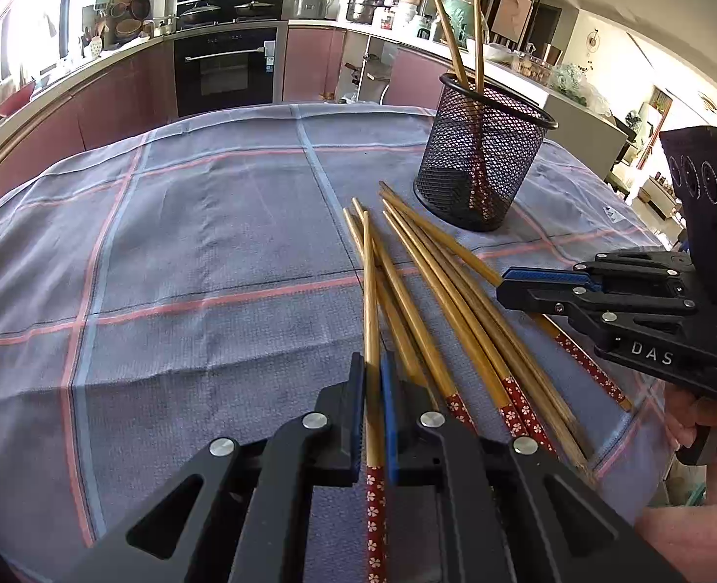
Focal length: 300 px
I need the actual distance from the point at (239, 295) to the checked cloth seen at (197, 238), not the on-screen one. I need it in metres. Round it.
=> 0.06 meters
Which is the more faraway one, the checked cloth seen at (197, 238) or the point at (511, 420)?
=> the checked cloth seen at (197, 238)
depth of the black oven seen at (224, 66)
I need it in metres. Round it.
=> 1.55 meters
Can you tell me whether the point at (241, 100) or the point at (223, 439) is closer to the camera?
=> the point at (223, 439)
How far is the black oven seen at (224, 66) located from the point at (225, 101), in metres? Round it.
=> 0.30 meters
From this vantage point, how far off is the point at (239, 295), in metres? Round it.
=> 0.15 meters
